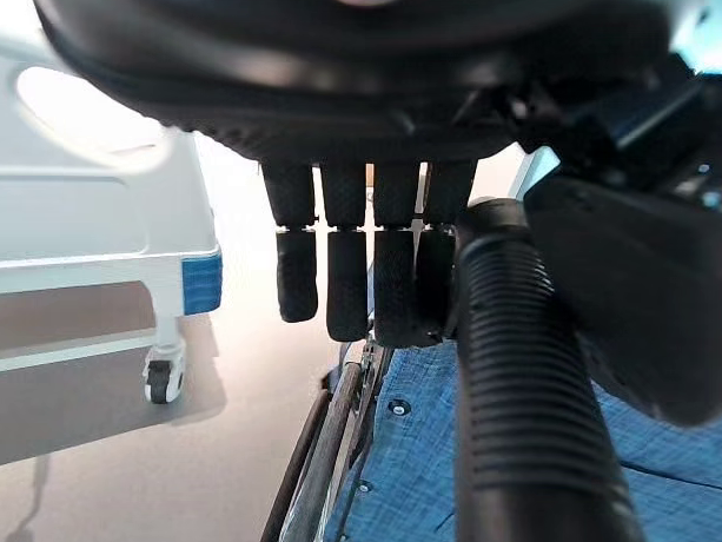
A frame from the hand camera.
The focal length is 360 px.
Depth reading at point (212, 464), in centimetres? 59.1 cm
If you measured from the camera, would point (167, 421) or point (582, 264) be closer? point (582, 264)
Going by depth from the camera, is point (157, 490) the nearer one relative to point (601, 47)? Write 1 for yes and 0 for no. 0
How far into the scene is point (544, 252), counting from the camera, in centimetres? 6.3 cm
